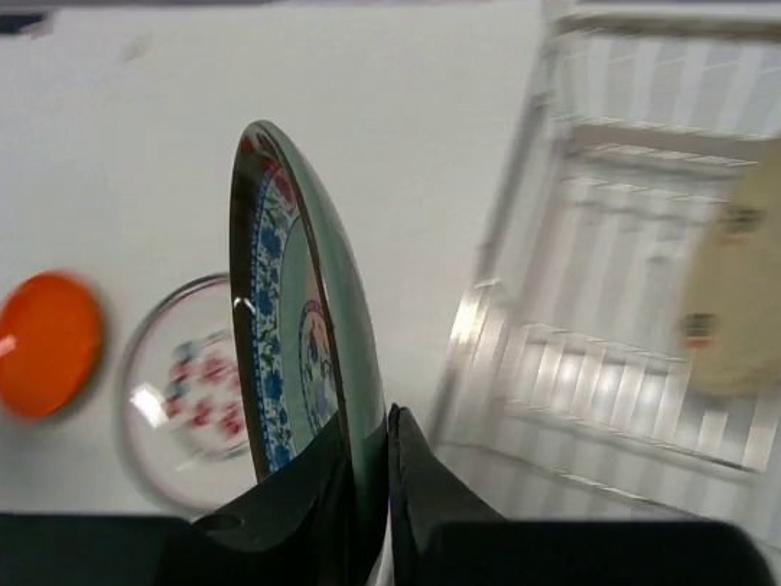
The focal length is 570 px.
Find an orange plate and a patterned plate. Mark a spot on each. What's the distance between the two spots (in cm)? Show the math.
Orange plate: pixel (45, 332), depth ~ 59.2 cm
Patterned plate: pixel (302, 324), depth ~ 19.6 cm
Difference across the image ~ 34.1 cm
Depth difference = 59.2 - 19.6 = 39.6 cm
Straight-line distance = sqrt(difference across the image**2 + depth difference**2) = sqrt(34.1**2 + 39.6**2) = 52.3 cm
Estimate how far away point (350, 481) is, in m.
0.101
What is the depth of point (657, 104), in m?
0.416
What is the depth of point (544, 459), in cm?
39.9
